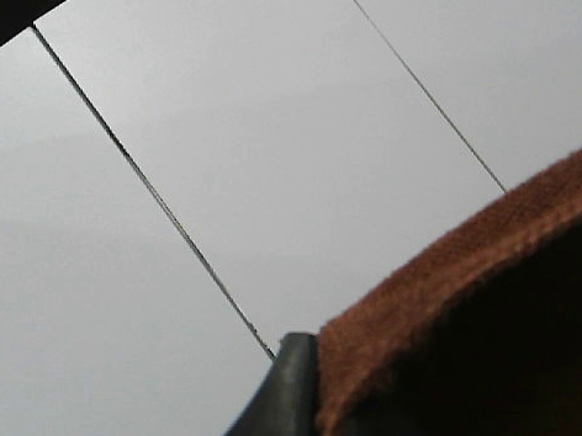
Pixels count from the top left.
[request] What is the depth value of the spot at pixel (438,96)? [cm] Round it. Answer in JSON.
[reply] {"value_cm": 61}
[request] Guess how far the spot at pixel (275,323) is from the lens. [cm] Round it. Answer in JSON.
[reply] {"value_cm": 58}
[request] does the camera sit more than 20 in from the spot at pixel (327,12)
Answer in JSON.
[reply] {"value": true}
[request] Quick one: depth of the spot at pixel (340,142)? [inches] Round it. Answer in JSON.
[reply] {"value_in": 24}
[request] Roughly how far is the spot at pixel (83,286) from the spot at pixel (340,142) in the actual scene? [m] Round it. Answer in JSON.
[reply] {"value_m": 0.28}
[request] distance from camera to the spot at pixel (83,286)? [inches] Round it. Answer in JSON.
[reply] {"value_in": 23}
